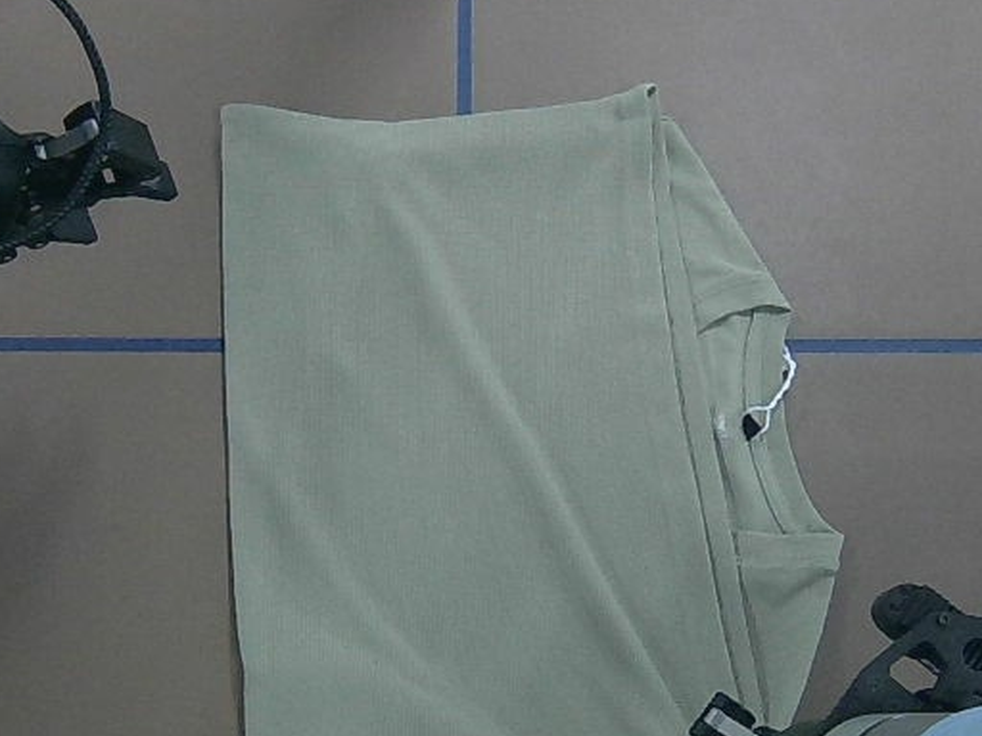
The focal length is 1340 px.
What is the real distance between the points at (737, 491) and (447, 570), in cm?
19.2
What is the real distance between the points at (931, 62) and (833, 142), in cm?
10.2
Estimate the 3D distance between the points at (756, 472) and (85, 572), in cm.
43.0
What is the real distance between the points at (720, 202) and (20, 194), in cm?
48.6
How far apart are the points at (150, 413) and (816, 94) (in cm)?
52.7
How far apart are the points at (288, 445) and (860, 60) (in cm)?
50.9
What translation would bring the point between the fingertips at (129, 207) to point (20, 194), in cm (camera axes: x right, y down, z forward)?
-1.7, 2.2, -12.9
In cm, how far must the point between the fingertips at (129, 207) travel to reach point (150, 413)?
16.2
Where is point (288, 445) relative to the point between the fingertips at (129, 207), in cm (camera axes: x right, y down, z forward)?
7.7, 13.2, 8.9
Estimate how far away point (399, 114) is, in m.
0.96
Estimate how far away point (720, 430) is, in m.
0.87
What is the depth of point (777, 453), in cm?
86.8
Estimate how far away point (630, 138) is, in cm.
93.6
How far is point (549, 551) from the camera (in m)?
0.84
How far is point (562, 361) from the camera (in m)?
0.89
